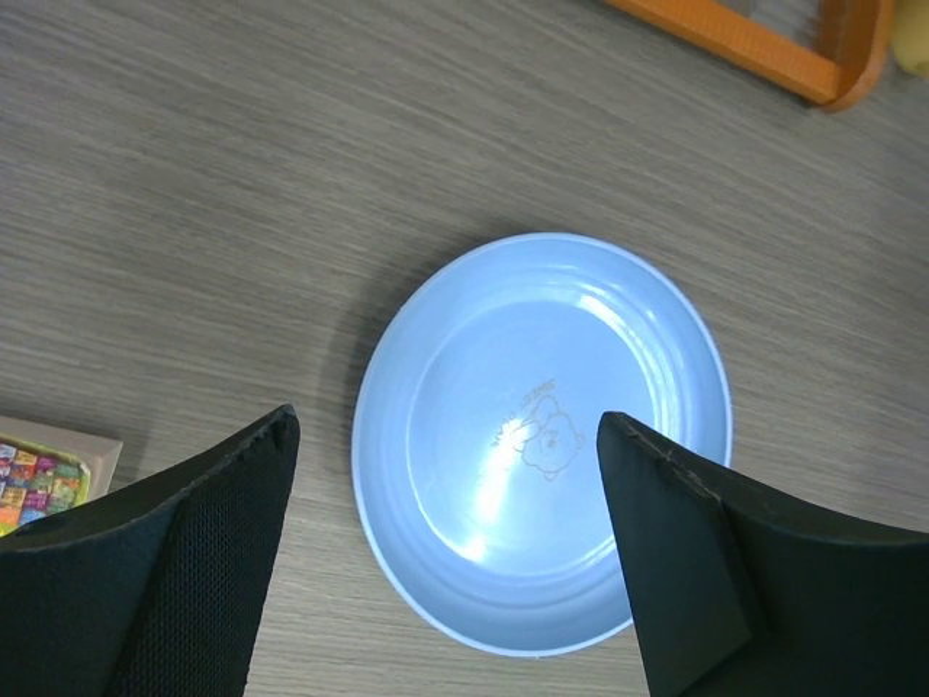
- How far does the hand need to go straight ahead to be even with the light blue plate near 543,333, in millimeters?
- Roughly 108 mm
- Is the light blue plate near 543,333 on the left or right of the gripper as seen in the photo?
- Right
